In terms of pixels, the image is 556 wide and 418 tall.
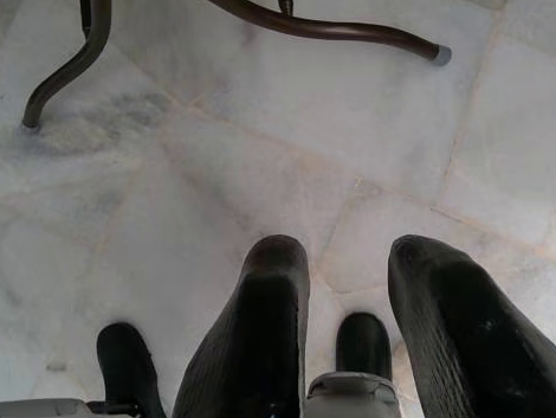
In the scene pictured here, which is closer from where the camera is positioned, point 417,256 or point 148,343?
point 417,256

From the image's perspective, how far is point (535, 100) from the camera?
649mm

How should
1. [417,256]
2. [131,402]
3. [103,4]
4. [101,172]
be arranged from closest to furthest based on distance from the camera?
[417,256] < [103,4] < [131,402] < [101,172]

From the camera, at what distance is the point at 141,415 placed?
63.1 centimetres

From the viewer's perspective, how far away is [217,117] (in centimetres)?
73.5

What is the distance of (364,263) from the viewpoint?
2.173 feet

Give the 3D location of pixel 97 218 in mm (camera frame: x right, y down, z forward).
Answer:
(-279, 15, 747)

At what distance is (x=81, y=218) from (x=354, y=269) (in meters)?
0.429

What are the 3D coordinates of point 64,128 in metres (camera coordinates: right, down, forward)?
(-0.345, -0.130, 0.782)

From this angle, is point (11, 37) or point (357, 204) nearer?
point (357, 204)

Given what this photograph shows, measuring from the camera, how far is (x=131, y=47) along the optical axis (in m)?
0.779

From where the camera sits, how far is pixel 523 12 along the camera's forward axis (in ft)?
2.202

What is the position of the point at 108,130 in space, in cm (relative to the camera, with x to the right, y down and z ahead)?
(-26.9, -12.4, 76.6)

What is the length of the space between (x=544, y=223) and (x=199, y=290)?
490 millimetres

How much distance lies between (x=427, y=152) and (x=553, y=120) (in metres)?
0.175

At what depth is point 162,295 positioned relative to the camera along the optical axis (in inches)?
27.91

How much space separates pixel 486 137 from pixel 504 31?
0.161 meters

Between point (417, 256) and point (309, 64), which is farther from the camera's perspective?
point (309, 64)

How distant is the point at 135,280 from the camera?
0.720 metres

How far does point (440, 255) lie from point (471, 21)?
2.334 ft

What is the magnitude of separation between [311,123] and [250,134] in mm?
94

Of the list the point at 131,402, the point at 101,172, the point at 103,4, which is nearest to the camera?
the point at 103,4

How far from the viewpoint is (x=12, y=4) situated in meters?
0.855
